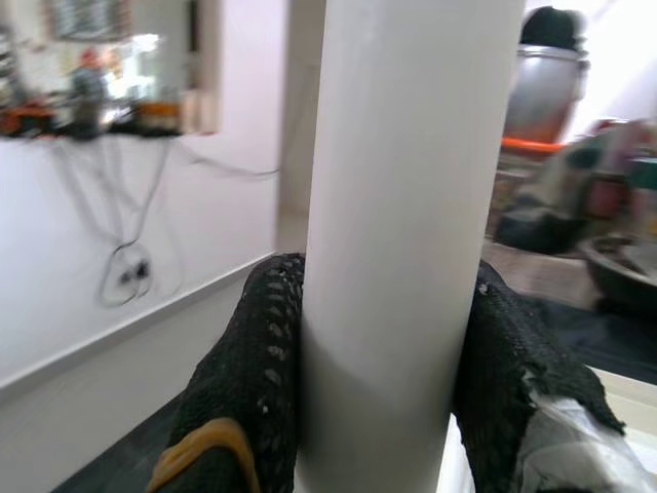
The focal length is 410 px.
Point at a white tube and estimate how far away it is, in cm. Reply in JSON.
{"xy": [416, 71], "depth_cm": 5.9}
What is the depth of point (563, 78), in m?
0.959
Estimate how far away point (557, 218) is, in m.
0.979
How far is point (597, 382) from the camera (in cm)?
6.0
